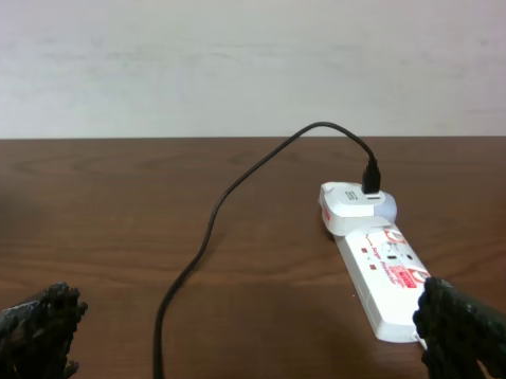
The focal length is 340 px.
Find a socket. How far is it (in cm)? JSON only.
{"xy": [382, 264], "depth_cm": 30.8}
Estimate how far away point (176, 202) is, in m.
0.434
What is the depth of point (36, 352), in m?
0.074
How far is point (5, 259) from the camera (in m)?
0.350
